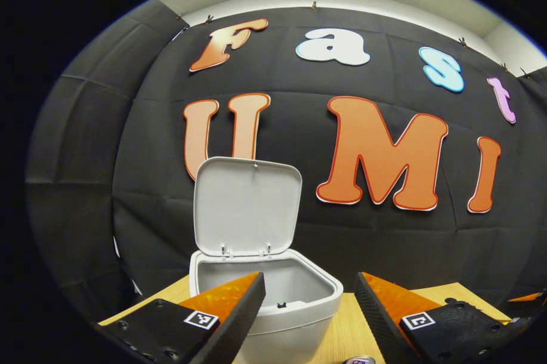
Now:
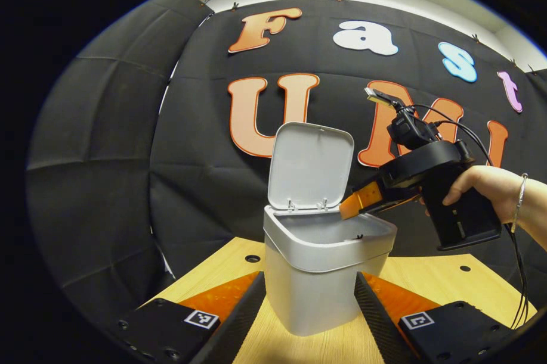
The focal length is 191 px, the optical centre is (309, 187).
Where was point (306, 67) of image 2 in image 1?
[261, 85]
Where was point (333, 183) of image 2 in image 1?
[276, 227]
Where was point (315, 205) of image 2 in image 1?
[256, 252]
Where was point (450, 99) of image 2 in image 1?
[431, 114]
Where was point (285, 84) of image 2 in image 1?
[235, 107]
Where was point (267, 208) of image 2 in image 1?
[196, 255]
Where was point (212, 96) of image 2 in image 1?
[170, 120]
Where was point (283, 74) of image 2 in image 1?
[235, 95]
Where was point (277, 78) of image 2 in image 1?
[228, 100]
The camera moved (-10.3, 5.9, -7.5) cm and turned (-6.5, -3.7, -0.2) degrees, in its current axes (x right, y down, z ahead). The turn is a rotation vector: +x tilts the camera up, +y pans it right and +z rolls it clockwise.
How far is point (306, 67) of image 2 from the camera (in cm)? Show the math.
In image 1: (261, 85)
Lens distortion: too large to triangulate
Depth by eye ≈ 52.6 cm
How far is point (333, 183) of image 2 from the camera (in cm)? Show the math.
In image 1: (276, 227)
Lens distortion: too large to triangulate
Depth by eye ≈ 46.9 cm
